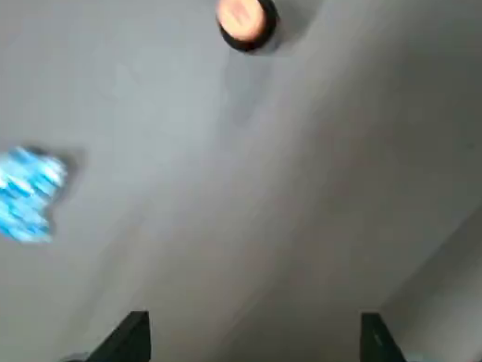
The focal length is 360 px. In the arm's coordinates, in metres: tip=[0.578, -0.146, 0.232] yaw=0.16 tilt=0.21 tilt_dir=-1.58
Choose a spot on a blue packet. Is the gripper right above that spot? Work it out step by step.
Blue packet: pixel (20, 180)
Where the gripper would land: (280, 174)
Offset right in the image ≈ -0.278 m
Offset up in the image ≈ -0.003 m
Image right, in the arm's axes = (cos(yaw), sin(yaw)) = (cos(0.16), sin(0.16)) = (0.987, 0.159)
Image up, in the arm's axes = (-sin(yaw), cos(yaw)) = (-0.159, 0.987)
Move = offset right × image right + offset up × image up = -0.278 × (0.987, 0.159) + (-0.003) × (-0.159, 0.987) = (-0.274, -0.047) m
New position = tip + move = (0.578, -0.146) + (-0.274, -0.047) = (0.304, -0.193) m
Distance to move = √((-0.274)² + (-0.047)²) = 0.278 m
Lined up (within 0.02 m)? 0.278 ≥ 0.02, so no
